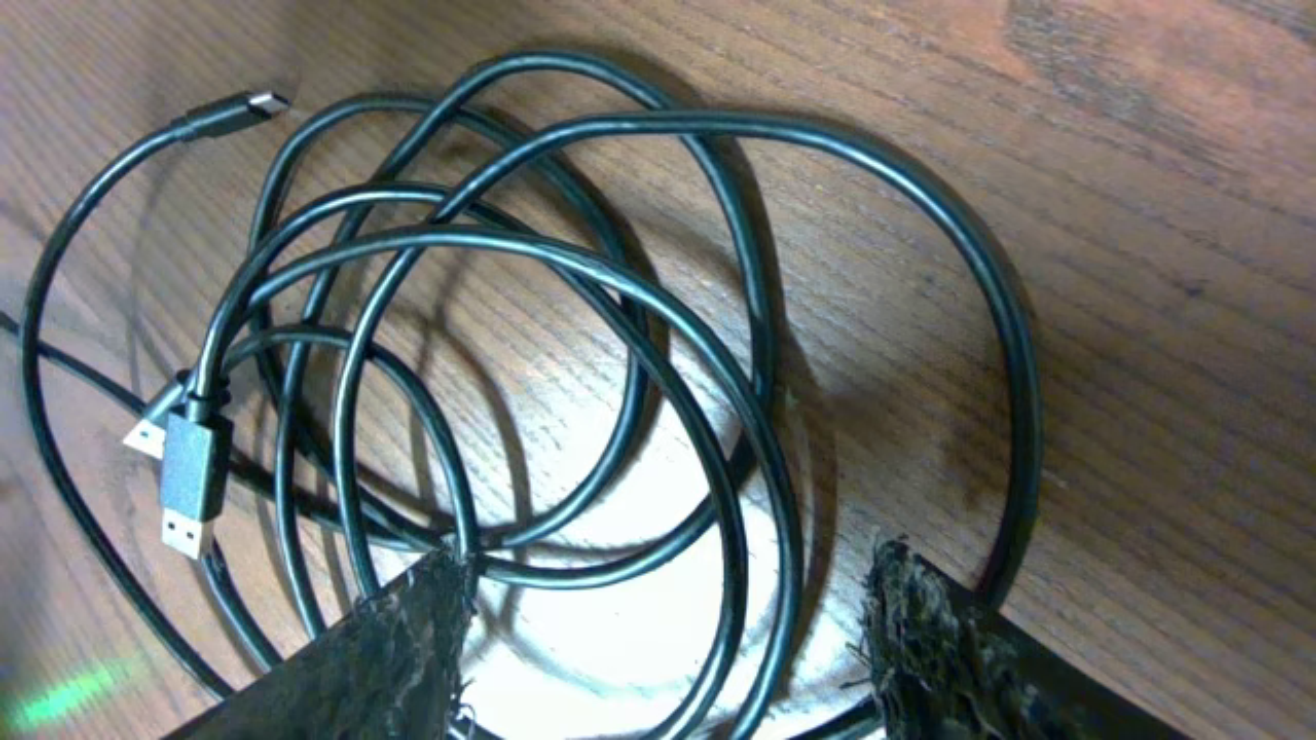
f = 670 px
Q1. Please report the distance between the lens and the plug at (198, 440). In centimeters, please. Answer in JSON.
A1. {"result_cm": 14.5}

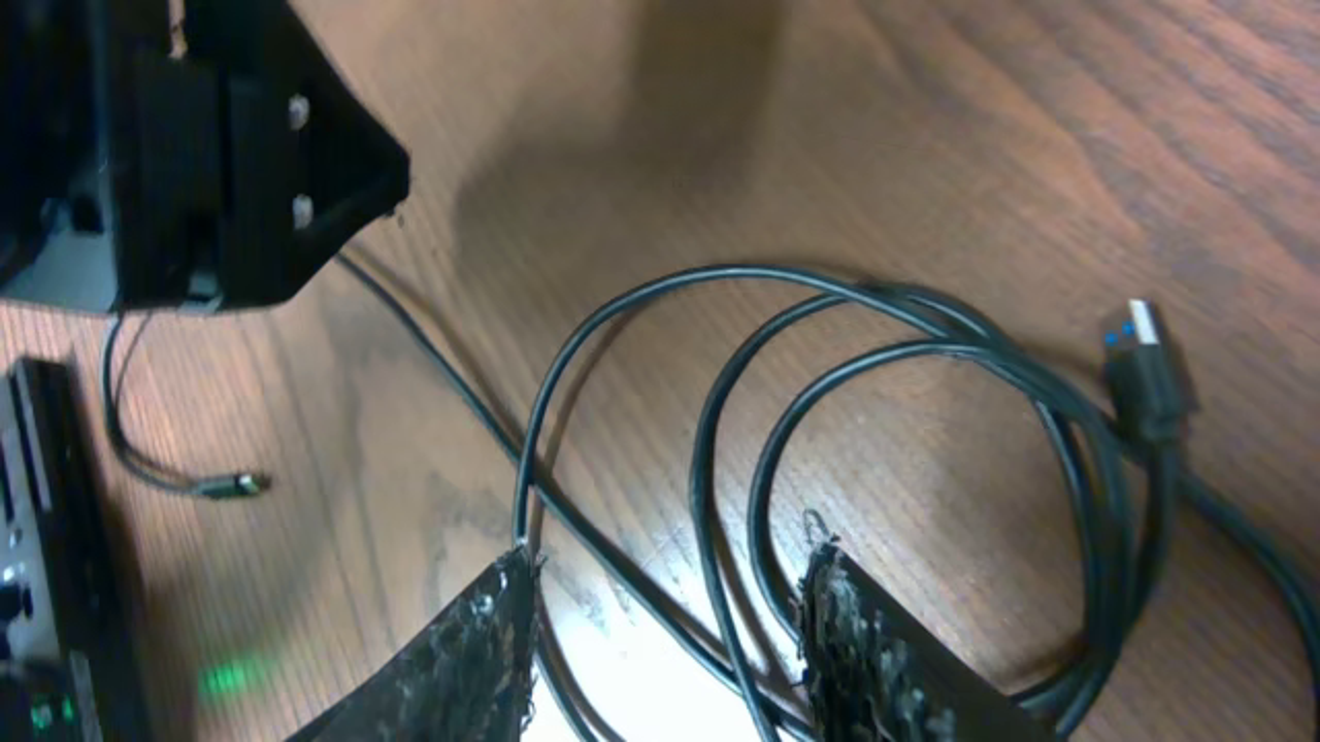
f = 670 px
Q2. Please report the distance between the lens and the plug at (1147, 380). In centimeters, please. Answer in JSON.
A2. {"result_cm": 16.1}

